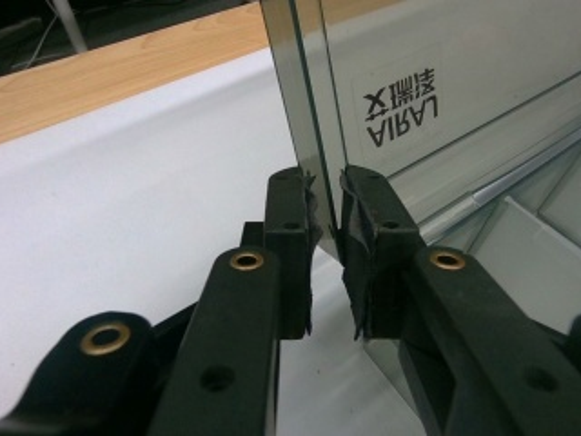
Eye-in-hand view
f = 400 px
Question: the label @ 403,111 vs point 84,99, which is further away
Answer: point 84,99

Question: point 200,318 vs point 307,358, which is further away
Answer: point 307,358

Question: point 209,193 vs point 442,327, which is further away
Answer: point 209,193

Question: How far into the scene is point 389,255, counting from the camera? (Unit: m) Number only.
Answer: 0.083

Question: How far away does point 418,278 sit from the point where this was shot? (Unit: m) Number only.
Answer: 0.075

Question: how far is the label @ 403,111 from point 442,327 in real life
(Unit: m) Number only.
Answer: 0.070

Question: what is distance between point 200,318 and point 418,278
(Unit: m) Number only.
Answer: 0.041

